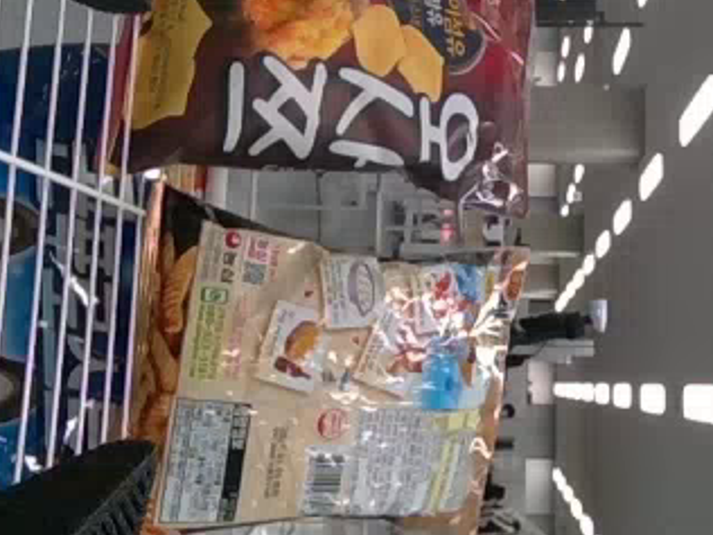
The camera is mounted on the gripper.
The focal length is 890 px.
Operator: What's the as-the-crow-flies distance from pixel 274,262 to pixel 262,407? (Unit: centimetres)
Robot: It comes to 7 cm.
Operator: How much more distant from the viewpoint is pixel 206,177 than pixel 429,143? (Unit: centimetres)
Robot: 7 cm behind.
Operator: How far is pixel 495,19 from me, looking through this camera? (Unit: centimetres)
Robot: I'd say 52 cm.
